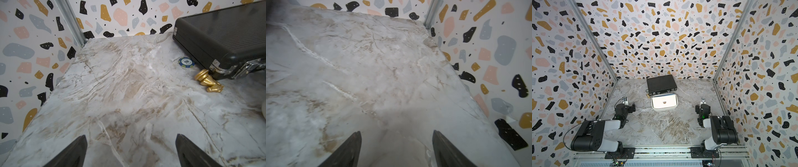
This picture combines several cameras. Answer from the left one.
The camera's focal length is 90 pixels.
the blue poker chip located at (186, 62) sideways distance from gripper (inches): right: 6
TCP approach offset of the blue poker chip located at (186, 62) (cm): 20
